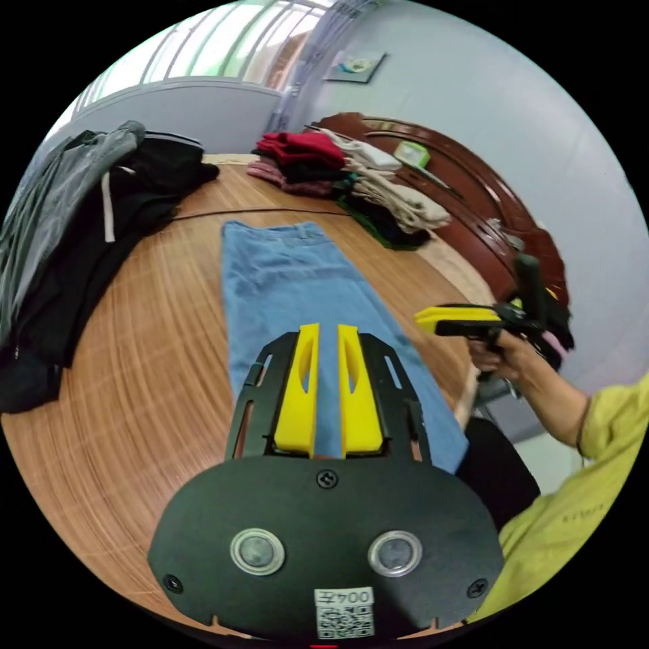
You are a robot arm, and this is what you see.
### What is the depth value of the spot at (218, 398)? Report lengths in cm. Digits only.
23.2

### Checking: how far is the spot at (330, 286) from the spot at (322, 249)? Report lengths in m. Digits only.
0.127

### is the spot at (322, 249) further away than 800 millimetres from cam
No

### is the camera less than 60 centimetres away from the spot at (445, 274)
No

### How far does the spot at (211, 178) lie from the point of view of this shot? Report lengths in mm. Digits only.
584

